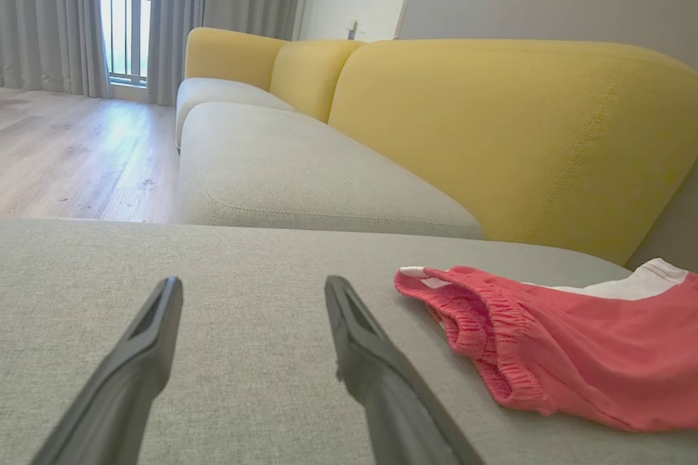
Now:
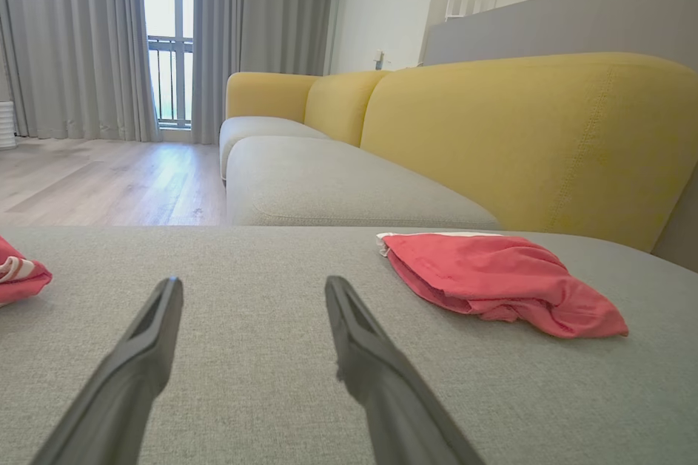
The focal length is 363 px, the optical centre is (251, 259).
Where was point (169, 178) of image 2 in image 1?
[118, 141]
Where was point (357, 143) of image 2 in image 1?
[325, 118]
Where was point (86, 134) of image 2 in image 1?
[25, 83]
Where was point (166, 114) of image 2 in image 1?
[118, 68]
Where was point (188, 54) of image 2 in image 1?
[145, 1]
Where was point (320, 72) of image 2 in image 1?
[289, 35]
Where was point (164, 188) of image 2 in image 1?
[111, 152]
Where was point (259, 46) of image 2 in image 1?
[224, 0]
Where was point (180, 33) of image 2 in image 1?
out of view
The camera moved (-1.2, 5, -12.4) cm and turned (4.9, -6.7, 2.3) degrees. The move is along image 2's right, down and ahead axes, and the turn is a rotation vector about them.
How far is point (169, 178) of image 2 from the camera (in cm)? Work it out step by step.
Match in image 1: (118, 141)
Lens distortion: small
Without the rotation = (118, 141) rotated by (-4.9, 6.7, -2.3) degrees = (163, 182)
Disparity in x = 163 − 169 = -6 px, too small to triangulate
Depth ≈ 230.3 cm
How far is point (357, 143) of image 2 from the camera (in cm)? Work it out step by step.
Match in image 1: (325, 118)
Lens distortion: small
Without the rotation = (325, 118) rotated by (-4.9, 6.7, -2.3) degrees = (362, 145)
Disparity in x = 362 − 357 = 5 px, too small to triangulate
Depth ≈ 177.4 cm
